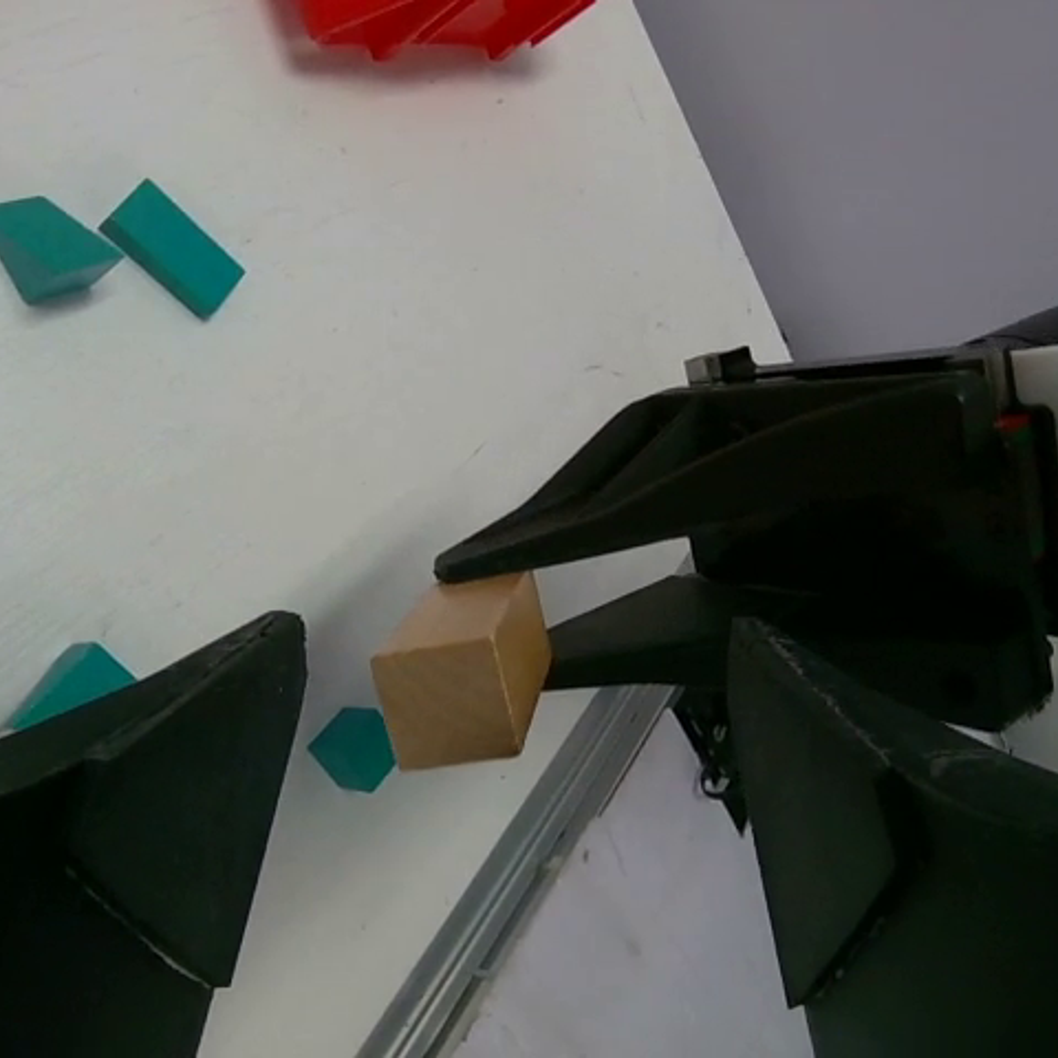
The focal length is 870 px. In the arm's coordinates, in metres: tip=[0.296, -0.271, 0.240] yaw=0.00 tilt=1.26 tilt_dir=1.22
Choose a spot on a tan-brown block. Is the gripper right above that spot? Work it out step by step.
Tan-brown block: pixel (463, 666)
Going straight down, the gripper lands at: (470, 639)
Offset right in the picture: about 0.002 m
Offset up in the picture: about -0.005 m
Picture right, in the arm's axes = (cos(yaw), sin(yaw)) = (cos(0.00), sin(0.00)) = (1.000, 0.000)
Picture up, in the arm's axes = (-sin(yaw), cos(yaw)) = (0.000, 1.000)
Move = offset right * picture right + offset up * picture up = 0.002 * (1.000, 0.000) + (-0.005) * (0.000, 1.000) = (0.002, -0.005) m
Goal = tip + move = (0.296, -0.271) + (0.002, -0.005) = (0.298, -0.276) m
Distance to move = sqrt(0.002^2 + (-0.005)^2) = 0.005 m
Lined up (within 0.02 m)? 0.005 < 0.02, so yes
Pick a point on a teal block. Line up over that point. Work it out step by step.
Teal block: pixel (150, 230)
Going straight down, the gripper lands at: (470, 639)
Offset right in the picture: about 0.004 m
Offset up in the picture: about 0.171 m
Picture right, in the arm's axes = (cos(yaw), sin(yaw)) = (cos(0.00), sin(0.00)) = (1.000, 0.000)
Picture up, in the arm's axes = (-sin(yaw), cos(yaw)) = (0.000, 1.000)
Move = offset right * picture right + offset up * picture up = 0.004 * (1.000, 0.000) + 0.171 * (0.000, 1.000) = (0.004, 0.171) m
Goal = tip + move = (0.296, -0.271) + (0.004, 0.171) = (0.300, -0.100) m
Distance to move = sqrt(0.004^2 + 0.171^2) = 0.171 m
Lined up to begin with (within 0.02 m)? 0.171 >= 0.02, so no
